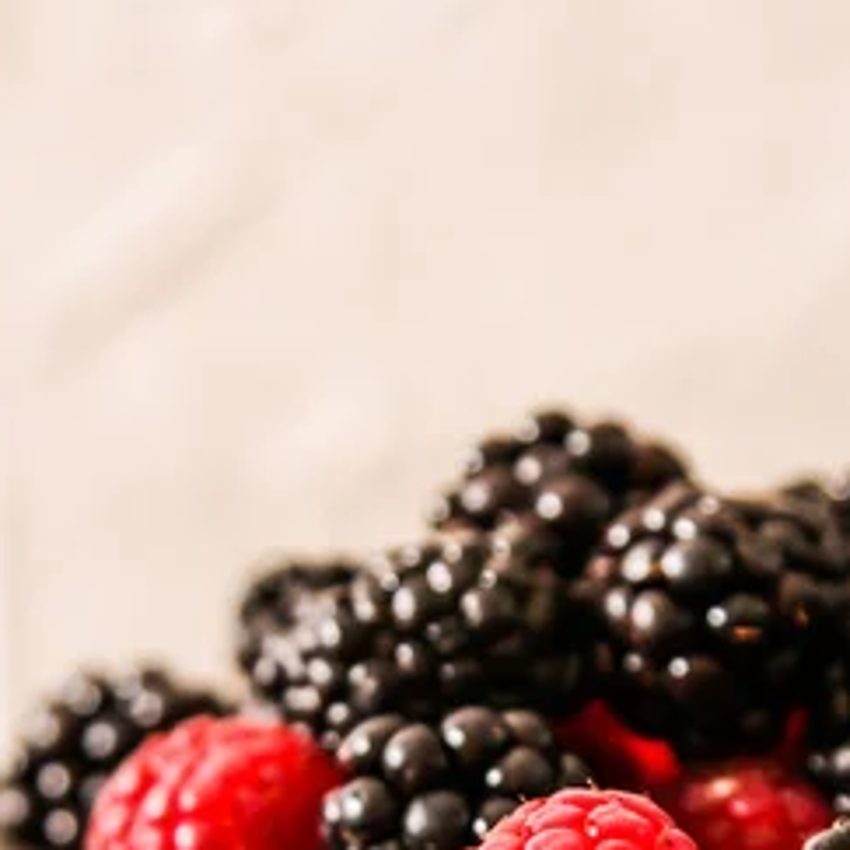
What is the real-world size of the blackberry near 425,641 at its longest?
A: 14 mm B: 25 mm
B: 25 mm

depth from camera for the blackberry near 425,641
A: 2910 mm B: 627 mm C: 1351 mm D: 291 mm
D: 291 mm

